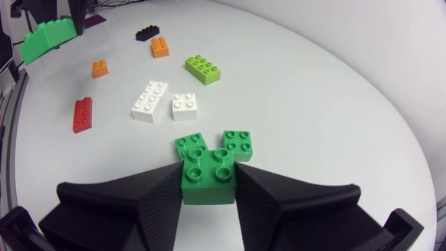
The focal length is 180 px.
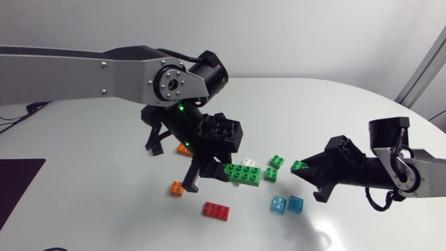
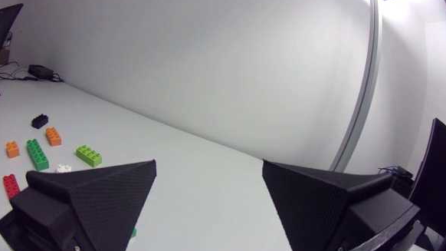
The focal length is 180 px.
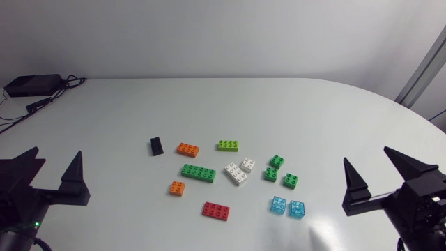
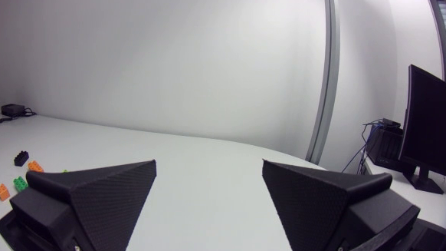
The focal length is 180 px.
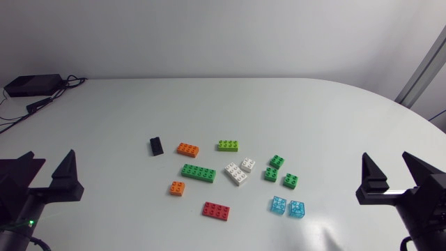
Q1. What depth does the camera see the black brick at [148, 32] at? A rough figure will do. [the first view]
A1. 37 cm

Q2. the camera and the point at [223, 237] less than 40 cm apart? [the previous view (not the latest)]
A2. yes

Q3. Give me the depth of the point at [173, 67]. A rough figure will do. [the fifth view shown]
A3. 71 cm

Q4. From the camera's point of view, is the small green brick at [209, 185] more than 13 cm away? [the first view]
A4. no

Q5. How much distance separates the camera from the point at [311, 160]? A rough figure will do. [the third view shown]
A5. 85 cm

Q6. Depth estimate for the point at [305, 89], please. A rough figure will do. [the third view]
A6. 76 cm

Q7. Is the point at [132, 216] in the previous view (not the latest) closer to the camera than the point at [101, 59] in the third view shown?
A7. yes

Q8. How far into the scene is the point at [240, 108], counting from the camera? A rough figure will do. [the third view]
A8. 78 cm

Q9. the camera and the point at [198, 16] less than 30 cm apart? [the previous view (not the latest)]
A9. no

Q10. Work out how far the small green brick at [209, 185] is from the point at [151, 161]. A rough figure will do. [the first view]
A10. 12 cm

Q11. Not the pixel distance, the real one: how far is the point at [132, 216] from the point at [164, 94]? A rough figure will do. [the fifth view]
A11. 72 cm

